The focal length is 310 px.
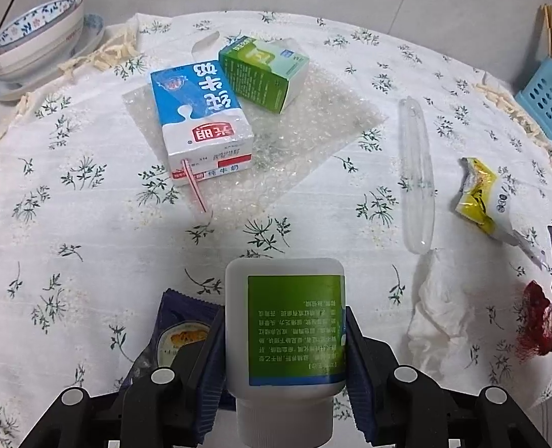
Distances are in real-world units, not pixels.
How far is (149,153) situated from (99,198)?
59mm

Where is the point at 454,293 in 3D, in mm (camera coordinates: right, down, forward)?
(154, 58, 233)

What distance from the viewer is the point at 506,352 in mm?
215

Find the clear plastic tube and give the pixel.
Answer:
[417,176]

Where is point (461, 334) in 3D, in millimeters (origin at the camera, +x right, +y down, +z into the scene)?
(155, 90, 216)

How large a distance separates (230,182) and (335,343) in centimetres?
18.8

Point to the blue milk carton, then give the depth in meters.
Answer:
(200,120), 0.222 meters

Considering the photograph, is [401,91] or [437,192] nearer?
[437,192]

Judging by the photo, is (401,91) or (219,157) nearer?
(219,157)

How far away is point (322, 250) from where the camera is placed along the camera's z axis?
0.781 feet

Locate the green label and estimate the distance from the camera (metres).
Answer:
(284, 342), 0.089 metres

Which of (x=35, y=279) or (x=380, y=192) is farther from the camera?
(x=380, y=192)

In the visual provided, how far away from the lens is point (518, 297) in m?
0.245

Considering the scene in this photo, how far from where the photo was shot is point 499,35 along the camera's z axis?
0.380m

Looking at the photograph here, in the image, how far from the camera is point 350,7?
38.6 cm

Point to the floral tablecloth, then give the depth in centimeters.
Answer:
(83, 226), 21.9 centimeters

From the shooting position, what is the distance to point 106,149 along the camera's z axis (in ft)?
0.837

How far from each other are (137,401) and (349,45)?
47.5 cm

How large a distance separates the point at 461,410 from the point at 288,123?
0.911 feet

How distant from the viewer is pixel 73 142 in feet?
0.836

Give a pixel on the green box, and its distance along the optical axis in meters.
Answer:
(263, 69), 0.252 meters

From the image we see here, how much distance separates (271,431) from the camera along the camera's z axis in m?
0.085
